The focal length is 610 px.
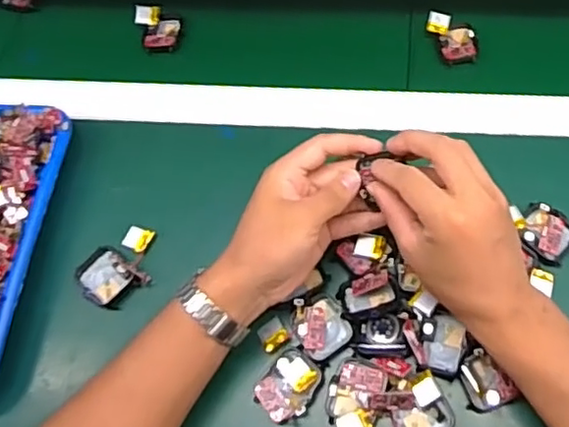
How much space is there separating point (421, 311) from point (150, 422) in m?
0.194

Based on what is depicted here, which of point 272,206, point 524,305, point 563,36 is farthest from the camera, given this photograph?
point 563,36

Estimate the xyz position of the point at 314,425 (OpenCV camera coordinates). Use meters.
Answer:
(0.025, 0.148, 0.452)

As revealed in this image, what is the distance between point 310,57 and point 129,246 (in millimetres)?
232

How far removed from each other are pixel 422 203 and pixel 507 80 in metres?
0.220

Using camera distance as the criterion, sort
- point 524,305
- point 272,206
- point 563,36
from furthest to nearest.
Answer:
point 563,36
point 272,206
point 524,305

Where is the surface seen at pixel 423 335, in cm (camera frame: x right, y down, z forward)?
(10.4, 8.8, 44.5)

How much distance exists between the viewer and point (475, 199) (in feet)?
1.197

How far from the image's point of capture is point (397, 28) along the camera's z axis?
22.30 inches

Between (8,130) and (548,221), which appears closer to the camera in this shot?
(548,221)

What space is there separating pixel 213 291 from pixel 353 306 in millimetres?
107

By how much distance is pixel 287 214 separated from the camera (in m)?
0.412

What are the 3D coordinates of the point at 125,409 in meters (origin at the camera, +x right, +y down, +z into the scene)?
(-0.096, 0.120, 0.417)

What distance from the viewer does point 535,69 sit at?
50.4 centimetres

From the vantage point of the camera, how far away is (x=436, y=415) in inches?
16.72

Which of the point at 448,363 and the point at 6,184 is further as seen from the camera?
the point at 6,184

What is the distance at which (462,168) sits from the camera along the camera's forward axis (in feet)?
1.223

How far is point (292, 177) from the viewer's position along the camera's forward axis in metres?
0.430

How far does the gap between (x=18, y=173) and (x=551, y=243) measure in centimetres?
43.6

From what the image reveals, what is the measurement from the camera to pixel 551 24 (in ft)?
1.695

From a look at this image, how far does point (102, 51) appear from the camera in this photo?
1.941 ft

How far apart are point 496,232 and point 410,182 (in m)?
0.062
